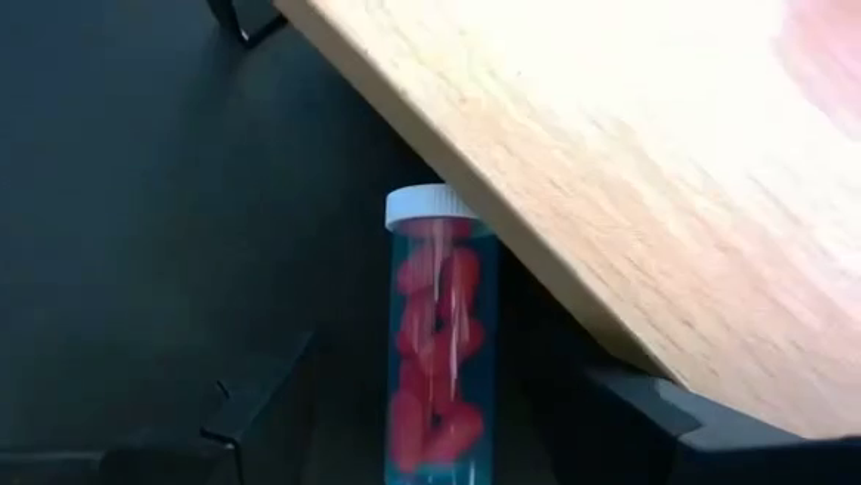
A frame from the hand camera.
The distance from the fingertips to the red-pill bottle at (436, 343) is 1.6 centimeters.
